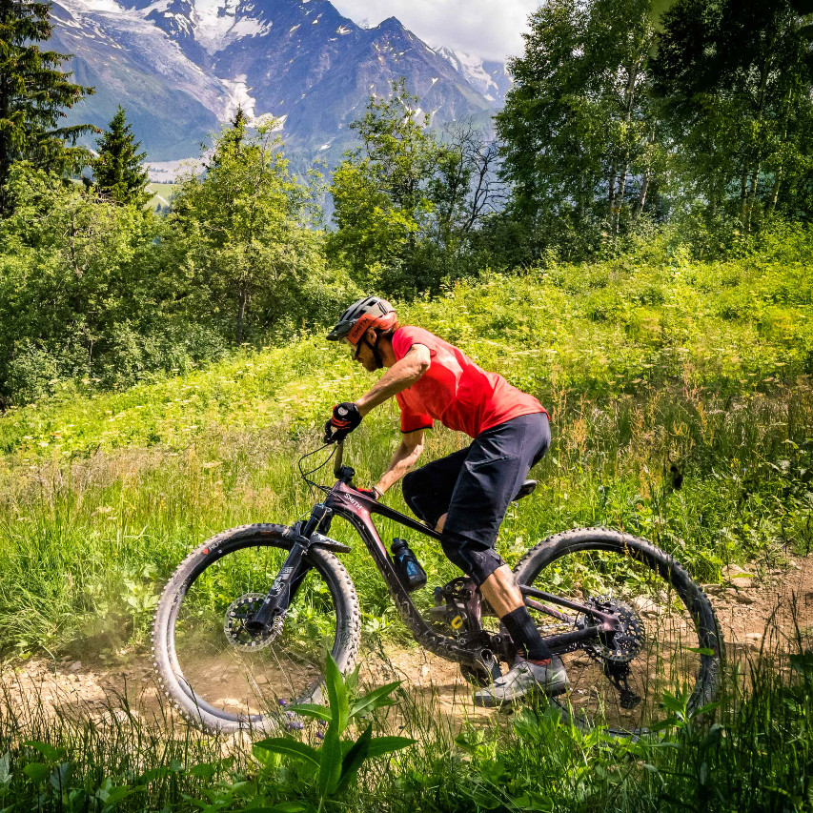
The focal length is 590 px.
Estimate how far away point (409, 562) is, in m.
3.432
